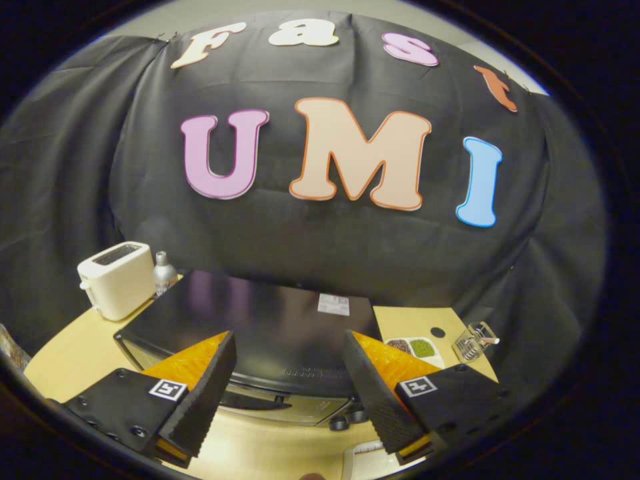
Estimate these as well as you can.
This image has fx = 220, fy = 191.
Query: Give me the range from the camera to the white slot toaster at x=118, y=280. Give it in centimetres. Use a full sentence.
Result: The white slot toaster at x=118, y=280 sits 33.2 cm from the camera.
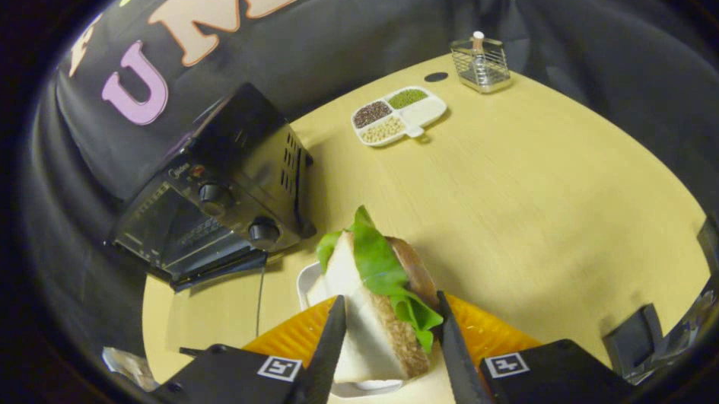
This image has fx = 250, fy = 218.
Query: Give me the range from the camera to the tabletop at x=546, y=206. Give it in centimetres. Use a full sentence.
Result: The tabletop at x=546, y=206 sits 20.8 cm from the camera.
